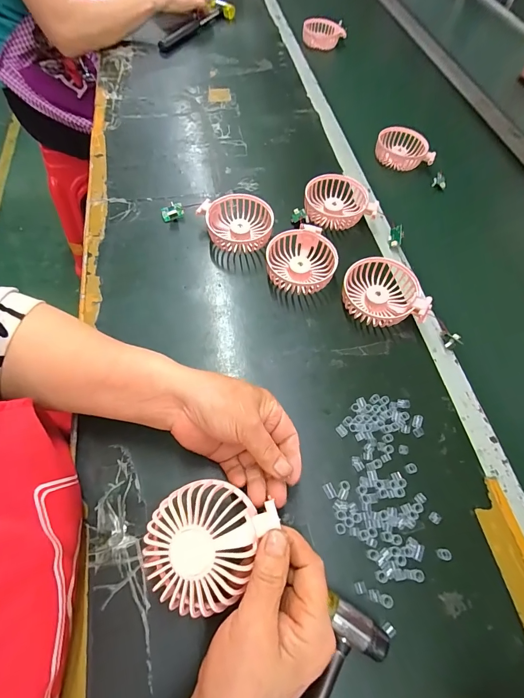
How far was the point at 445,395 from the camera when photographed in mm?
374

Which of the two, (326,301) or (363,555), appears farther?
(326,301)

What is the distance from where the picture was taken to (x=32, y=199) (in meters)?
1.383

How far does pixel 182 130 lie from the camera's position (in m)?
0.578

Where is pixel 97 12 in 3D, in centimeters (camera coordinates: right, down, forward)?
(-31.0, -63.6, 63.9)

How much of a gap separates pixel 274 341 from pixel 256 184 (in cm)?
28.3

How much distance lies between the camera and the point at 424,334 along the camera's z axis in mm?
411

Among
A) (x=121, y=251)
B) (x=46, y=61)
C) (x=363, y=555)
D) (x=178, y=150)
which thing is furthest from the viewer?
(x=46, y=61)

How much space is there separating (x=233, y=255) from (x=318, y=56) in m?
0.701

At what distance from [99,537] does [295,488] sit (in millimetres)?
181

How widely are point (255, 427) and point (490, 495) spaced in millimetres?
249

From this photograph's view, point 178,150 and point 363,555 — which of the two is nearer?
point 363,555

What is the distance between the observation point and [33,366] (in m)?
0.280

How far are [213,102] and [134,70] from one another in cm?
18.3

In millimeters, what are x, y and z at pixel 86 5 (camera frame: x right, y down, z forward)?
(-323, -632, 623)

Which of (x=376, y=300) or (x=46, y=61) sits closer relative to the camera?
(x=376, y=300)

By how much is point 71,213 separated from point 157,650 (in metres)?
1.126

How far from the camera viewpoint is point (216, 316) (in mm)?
413

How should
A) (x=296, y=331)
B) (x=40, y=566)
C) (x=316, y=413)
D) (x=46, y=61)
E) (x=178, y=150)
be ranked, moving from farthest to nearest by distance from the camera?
(x=46, y=61) > (x=178, y=150) > (x=296, y=331) > (x=316, y=413) > (x=40, y=566)

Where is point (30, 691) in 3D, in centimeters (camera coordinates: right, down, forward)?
(-14.1, 20.9, 20.7)

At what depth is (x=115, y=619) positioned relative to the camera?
10.80 inches

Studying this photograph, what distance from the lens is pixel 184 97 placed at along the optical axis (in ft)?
2.039

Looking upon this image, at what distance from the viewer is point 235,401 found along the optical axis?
0.274 meters
